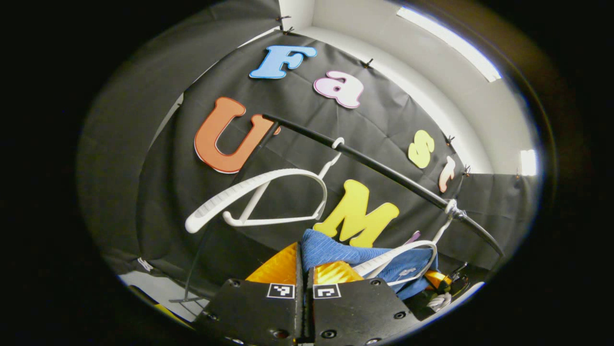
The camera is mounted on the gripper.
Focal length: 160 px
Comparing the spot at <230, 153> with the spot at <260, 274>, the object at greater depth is the spot at <230, 153>.
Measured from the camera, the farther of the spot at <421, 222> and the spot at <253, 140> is the spot at <421, 222>.
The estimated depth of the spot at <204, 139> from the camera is 45.7 centimeters.
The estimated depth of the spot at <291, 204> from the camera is 51.9 centimeters.
